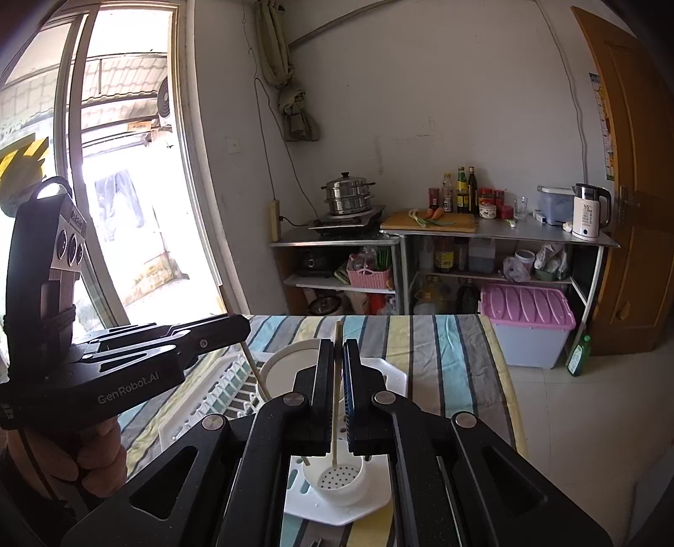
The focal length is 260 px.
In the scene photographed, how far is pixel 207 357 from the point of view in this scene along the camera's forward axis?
545mm

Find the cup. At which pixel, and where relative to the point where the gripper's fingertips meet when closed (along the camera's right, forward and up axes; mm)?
(340,482), offset (5, 90, -181)

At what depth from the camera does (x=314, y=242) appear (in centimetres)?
129.8

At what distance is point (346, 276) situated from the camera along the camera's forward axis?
1.405m

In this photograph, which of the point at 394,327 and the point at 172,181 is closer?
the point at 394,327

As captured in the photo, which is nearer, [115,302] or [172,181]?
[115,302]

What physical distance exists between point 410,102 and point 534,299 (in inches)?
50.97

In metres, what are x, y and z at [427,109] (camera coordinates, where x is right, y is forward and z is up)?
(0.526, 1.168, 0.983)

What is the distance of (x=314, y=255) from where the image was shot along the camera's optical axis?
151.4 cm

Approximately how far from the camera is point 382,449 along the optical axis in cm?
6.4

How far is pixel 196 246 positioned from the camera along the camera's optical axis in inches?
50.52

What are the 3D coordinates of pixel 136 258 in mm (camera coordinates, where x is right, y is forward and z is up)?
(-2518, 2573, 296)

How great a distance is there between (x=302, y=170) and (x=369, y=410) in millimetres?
1786

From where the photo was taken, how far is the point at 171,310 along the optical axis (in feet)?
8.172

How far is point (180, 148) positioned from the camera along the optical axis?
1.005 metres

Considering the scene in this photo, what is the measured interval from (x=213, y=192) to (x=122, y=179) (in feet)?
5.998

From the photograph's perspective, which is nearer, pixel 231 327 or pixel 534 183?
pixel 231 327

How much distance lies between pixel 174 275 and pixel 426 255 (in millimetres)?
3611
